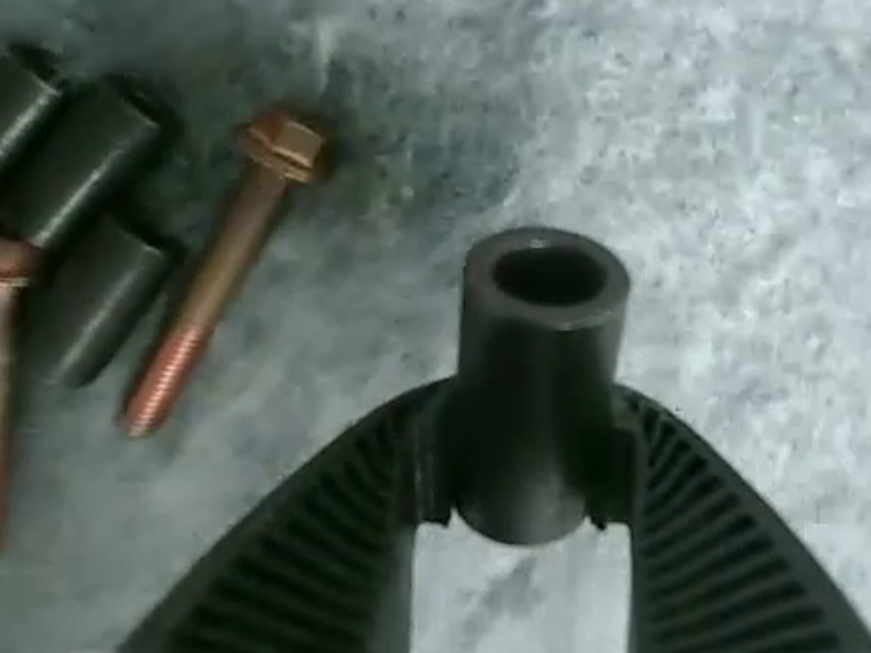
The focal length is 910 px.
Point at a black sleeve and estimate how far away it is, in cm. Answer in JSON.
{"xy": [543, 335], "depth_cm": 10.3}
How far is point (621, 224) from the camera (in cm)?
17.8
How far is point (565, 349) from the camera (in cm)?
10.4
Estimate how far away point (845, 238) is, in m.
0.176
